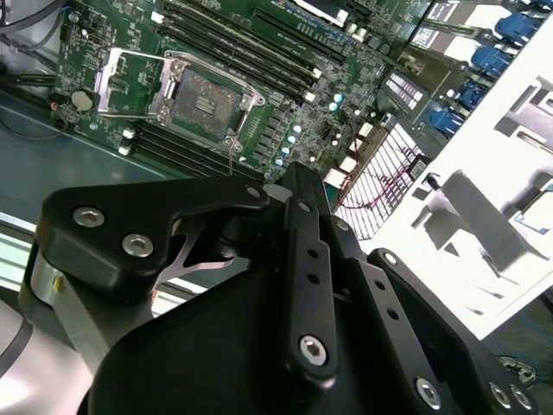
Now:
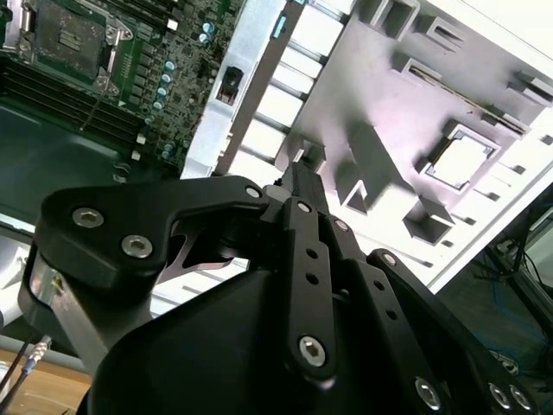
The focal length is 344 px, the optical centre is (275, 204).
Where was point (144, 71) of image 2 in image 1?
[272, 132]
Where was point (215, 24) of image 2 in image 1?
[343, 93]
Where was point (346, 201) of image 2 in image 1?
[443, 246]
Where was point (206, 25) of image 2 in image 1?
[337, 96]
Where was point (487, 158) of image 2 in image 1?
out of view
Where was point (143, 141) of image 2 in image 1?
hidden
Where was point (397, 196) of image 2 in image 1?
[531, 263]
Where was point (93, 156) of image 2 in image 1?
hidden
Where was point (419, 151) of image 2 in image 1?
[507, 200]
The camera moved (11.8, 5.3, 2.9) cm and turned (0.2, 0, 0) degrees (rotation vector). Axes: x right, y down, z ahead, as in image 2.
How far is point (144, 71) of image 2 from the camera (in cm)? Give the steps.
Same point in image 1: (272, 132)
Lens distortion: small
With the camera's turn undone = (272, 132) rotated by (-0.2, 0, 0) degrees = (272, 133)
Disparity in x = 272 - 144 = 128 px
Pixels from centre = 272 - 275 = -3 px
Depth = (focal length * move right - pixels from centre * move ahead) / disparity = (344 * 11.8 - (-3) * 2.9) / 128 = (4059.2 - (-8.7)) / 128 = 4067.9 / 128 = 31.8 cm
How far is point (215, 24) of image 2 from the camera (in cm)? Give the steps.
Same point in image 1: (343, 93)
Lens distortion: small
With the camera's turn undone = (343, 93) rotated by (-0.2, 0, 0) degrees = (343, 94)
Disparity in x = 343 - 215 = 128 px
Pixels from centre = 343 - 275 = 68 px
Depth = (focal length * move right - pixels from centre * move ahead) / disparity = (344 * 11.8 - 68 * 2.9) / 128 = (4059.2 - 197.2) / 128 = 3862 / 128 = 30.2 cm
